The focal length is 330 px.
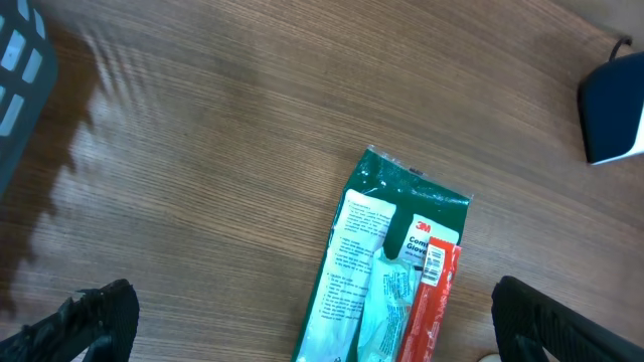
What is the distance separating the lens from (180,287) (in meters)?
0.269

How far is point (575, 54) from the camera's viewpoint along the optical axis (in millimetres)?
409

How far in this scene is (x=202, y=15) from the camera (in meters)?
0.288

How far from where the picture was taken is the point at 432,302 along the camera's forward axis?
274mm

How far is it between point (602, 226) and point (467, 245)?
205mm

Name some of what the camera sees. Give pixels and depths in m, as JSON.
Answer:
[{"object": "green packet", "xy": [392, 272], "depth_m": 0.277}, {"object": "small barcode label", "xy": [433, 263], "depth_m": 0.278}]

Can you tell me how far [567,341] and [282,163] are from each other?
0.834ft

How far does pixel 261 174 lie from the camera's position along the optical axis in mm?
293

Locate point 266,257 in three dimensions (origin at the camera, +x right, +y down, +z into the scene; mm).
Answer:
(-50, 67, 289)

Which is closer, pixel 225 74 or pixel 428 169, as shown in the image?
pixel 225 74

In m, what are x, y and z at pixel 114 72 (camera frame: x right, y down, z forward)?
(-0.171, -0.090, 0.265)

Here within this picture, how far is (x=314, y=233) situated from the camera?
30.3 centimetres

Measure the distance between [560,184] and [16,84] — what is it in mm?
515

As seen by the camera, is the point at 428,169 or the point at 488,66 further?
the point at 488,66

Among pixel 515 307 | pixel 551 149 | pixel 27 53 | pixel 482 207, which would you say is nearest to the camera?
pixel 515 307

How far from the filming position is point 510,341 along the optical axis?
0.083m

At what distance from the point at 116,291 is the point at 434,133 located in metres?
0.324

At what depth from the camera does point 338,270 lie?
0.953 ft
